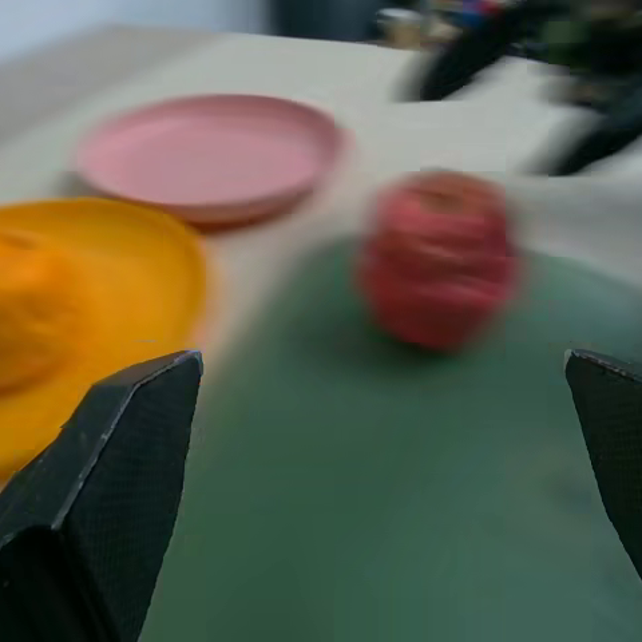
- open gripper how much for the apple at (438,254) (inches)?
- 2.5 in
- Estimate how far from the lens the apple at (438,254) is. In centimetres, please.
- 20.5 cm
